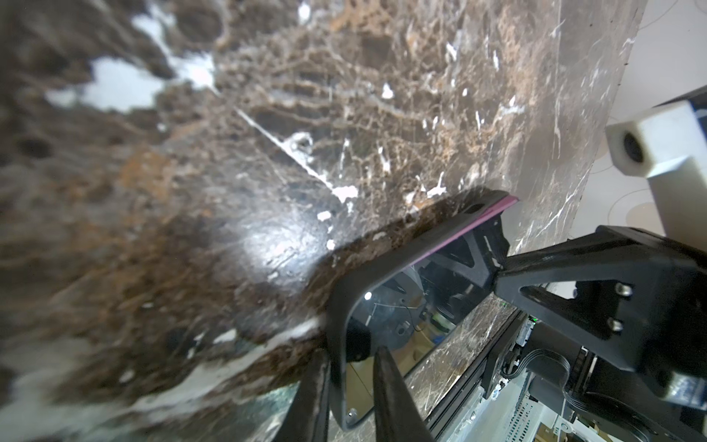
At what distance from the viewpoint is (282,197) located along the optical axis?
68 millimetres

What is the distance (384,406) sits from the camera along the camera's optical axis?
67 mm

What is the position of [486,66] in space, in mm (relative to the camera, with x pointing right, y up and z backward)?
(66, 70, -119)

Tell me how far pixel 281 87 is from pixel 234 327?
6.0 cm

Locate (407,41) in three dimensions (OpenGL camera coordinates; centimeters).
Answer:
(1.9, 5.6, -8.2)

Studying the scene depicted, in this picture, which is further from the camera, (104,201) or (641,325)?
(641,325)

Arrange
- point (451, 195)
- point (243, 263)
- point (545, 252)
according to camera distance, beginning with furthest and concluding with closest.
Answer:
point (545, 252) → point (451, 195) → point (243, 263)

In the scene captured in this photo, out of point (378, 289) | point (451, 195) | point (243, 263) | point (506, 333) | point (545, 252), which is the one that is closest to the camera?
point (243, 263)

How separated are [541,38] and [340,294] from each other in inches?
7.35

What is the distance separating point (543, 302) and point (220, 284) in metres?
0.20

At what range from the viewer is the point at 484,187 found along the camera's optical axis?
0.15 m

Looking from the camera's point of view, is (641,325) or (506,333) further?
(506,333)

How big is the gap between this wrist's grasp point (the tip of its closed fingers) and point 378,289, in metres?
0.03

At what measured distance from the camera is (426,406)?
198 millimetres

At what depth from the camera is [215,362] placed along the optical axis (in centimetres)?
6.8

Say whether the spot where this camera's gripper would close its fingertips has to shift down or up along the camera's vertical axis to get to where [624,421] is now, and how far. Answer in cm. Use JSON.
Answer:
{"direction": "down", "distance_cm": 13.3}

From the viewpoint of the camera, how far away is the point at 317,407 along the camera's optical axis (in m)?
0.07

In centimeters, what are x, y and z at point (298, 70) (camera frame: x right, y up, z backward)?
(-1.3, 3.5, -6.2)

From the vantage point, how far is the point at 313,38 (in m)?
0.06

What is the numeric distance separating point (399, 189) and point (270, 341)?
0.07m

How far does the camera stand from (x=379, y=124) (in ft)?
0.28

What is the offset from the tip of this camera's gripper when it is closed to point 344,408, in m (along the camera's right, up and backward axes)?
(-0.001, -0.016, -0.001)

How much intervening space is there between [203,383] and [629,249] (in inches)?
8.53

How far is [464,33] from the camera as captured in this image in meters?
0.10

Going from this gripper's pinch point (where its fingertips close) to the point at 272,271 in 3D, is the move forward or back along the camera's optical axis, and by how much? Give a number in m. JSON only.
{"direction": "back", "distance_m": 0.022}

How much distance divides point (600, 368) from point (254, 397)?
378 mm

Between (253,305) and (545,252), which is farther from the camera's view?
(545,252)
